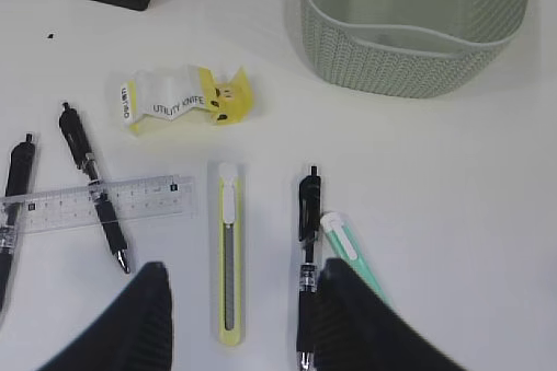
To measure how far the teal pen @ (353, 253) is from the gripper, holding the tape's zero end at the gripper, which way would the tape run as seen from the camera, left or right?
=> right
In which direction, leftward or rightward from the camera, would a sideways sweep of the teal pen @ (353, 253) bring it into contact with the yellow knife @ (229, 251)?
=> leftward
